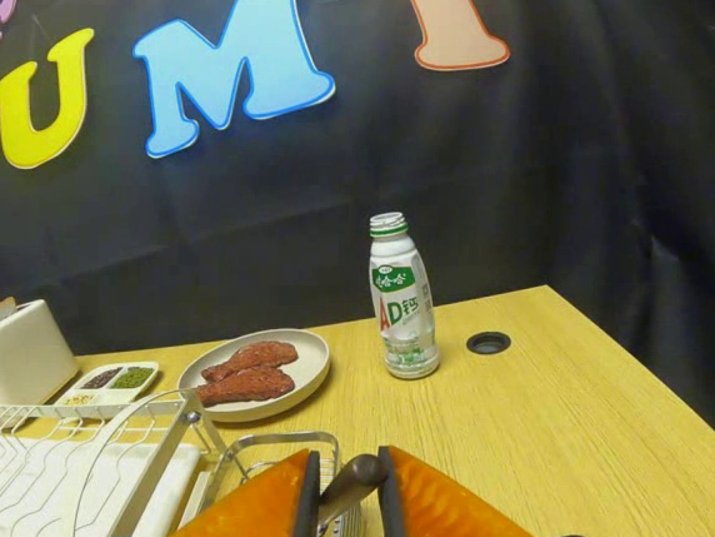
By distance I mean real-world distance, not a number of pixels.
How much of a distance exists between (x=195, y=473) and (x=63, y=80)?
32.17 inches

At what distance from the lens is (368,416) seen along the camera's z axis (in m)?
0.38

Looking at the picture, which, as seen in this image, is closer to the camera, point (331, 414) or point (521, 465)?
point (521, 465)

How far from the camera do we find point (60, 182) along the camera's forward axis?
2.009 ft

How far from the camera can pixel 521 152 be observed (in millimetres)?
577

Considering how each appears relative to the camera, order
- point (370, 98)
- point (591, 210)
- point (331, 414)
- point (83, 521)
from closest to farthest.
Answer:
point (83, 521) → point (331, 414) → point (370, 98) → point (591, 210)

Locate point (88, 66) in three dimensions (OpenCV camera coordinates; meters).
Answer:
(-0.506, -0.452, 0.560)

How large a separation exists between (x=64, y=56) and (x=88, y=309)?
0.60m

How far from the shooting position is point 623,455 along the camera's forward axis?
227 millimetres

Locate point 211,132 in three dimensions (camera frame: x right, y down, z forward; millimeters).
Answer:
(-227, -249, 584)

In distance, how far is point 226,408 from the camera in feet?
1.35

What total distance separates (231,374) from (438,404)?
26.4 cm

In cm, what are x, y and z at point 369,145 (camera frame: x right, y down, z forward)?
(1.8, -20.6, 57.5)

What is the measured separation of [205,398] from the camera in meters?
0.42

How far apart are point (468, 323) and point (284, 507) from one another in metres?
0.48

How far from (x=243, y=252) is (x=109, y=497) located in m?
0.45

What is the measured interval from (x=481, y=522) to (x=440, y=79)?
2.030ft

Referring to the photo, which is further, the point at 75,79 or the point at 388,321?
the point at 75,79

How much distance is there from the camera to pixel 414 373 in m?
0.42

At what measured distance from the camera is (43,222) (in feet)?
2.06

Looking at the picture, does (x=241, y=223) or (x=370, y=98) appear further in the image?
(x=241, y=223)

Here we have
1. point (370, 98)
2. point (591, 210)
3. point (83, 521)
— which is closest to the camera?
point (83, 521)

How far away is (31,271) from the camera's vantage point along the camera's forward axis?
65.0cm
